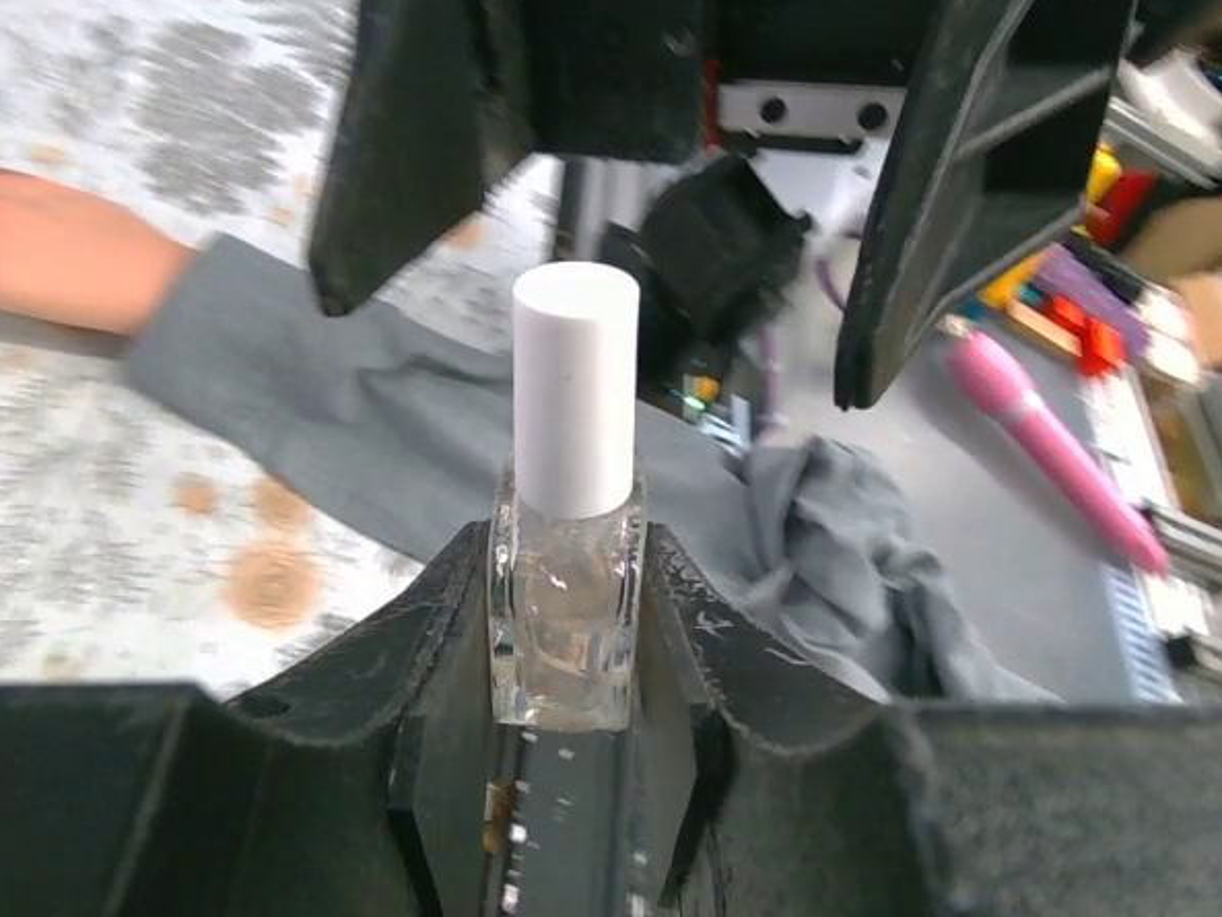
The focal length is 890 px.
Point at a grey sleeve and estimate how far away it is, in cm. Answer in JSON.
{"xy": [361, 402], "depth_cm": 42.8}
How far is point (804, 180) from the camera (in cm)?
44.9
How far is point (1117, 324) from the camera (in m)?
0.83
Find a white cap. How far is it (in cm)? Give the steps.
Pixel: (575, 392)
Opposite edges: (574, 262), (574, 518)
Size in pixels = 518 - 262 = 256 px
Real size ≈ 3.2 cm
Distance = focal length × real size / size in pixels = 890 × 3.2 / 256 = 11.1 cm
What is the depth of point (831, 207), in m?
0.45
